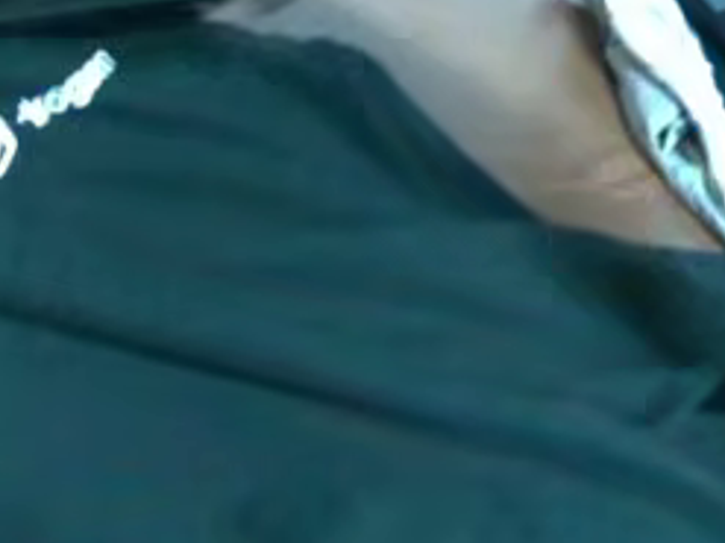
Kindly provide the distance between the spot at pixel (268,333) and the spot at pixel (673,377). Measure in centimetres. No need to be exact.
Around 22 centimetres.
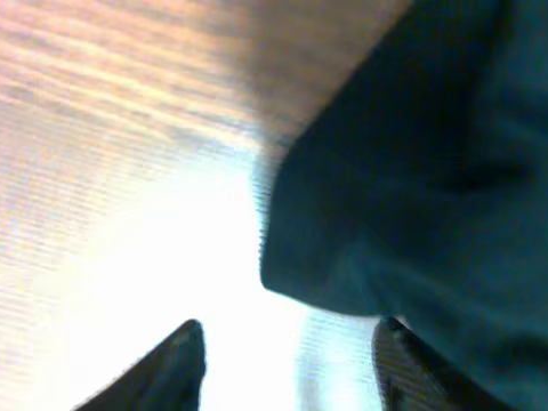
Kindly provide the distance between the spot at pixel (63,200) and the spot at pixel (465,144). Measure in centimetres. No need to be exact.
Around 21 centimetres.
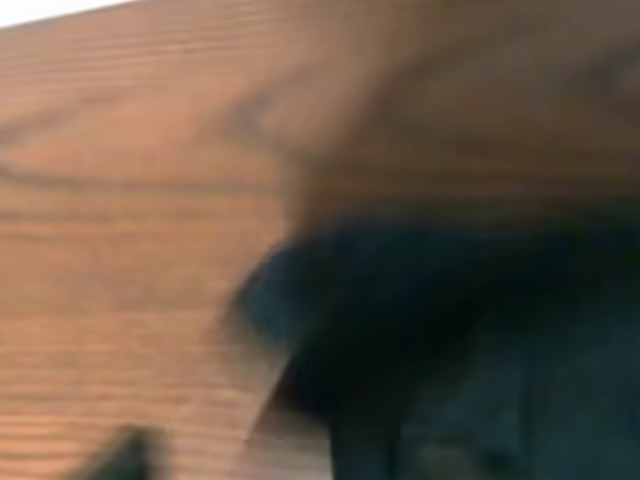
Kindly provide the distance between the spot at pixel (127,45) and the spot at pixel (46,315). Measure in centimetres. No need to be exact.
Around 19 centimetres.
